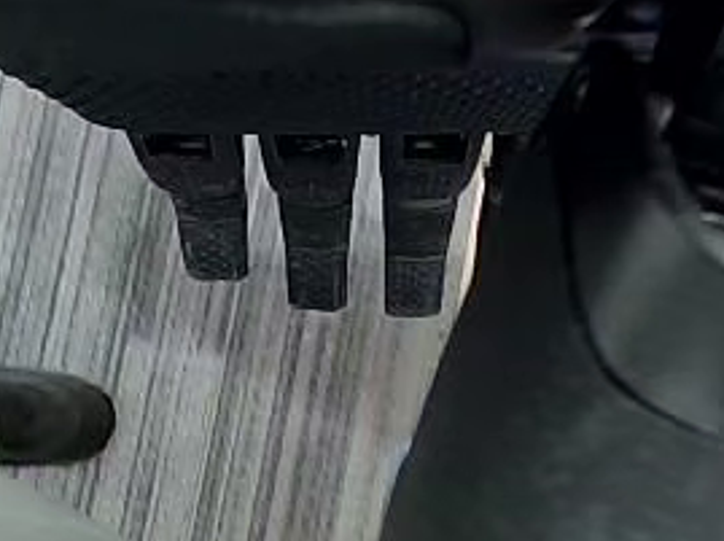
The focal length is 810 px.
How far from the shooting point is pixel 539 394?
0.066m

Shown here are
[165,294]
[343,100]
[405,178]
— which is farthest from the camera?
[165,294]

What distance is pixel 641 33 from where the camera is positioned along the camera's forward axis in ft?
0.208

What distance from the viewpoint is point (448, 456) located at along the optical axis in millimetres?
79

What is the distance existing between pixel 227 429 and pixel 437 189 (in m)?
0.555

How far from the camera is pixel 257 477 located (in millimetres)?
665

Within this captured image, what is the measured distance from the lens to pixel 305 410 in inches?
26.95

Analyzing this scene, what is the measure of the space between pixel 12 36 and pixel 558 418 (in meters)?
0.053

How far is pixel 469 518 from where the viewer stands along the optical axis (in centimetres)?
7.6

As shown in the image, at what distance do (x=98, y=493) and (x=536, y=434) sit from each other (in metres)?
0.604

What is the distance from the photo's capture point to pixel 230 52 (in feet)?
0.217

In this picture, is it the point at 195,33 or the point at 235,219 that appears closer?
the point at 195,33

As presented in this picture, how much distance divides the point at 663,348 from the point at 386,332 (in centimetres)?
66.2

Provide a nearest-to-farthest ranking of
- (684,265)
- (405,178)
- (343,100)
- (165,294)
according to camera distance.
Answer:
(684,265)
(343,100)
(405,178)
(165,294)

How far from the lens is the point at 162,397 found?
63.3 cm

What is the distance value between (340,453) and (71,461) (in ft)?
0.731

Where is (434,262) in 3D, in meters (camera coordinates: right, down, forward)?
(0.014, -0.002, 0.163)

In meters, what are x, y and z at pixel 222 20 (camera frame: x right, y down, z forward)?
(-0.011, -0.019, 0.062)

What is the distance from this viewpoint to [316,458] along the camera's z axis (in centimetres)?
68.8

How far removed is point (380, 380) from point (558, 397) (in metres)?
0.658

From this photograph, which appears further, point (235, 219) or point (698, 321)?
point (235, 219)

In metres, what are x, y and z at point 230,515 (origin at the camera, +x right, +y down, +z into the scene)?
(-0.107, 0.197, 0.656)

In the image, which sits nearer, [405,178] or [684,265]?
[684,265]
